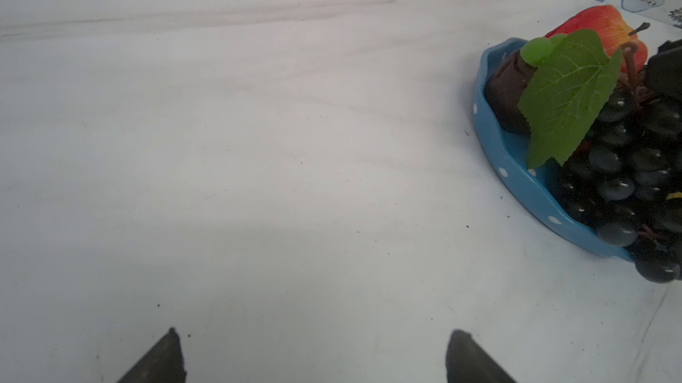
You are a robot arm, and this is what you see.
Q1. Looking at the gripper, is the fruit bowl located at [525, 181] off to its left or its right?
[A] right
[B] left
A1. A

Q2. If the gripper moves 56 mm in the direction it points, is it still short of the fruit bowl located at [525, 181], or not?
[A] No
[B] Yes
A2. B

